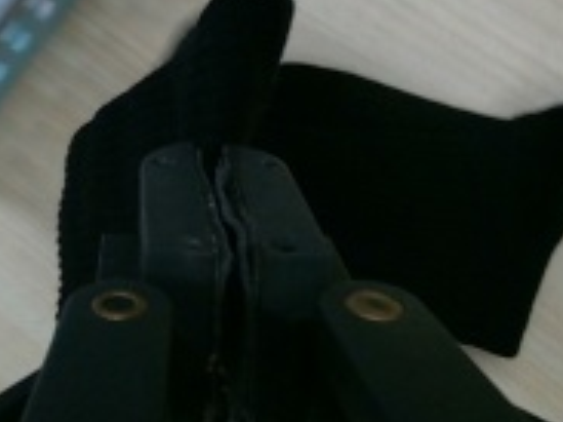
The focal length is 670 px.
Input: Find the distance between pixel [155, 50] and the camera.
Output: 25.9 cm.
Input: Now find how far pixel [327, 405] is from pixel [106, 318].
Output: 2.6 cm.
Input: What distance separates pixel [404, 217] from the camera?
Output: 26.3 cm.
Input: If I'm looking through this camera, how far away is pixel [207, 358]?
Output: 8.1 cm.
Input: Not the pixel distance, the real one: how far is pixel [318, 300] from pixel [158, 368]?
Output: 2.1 cm.
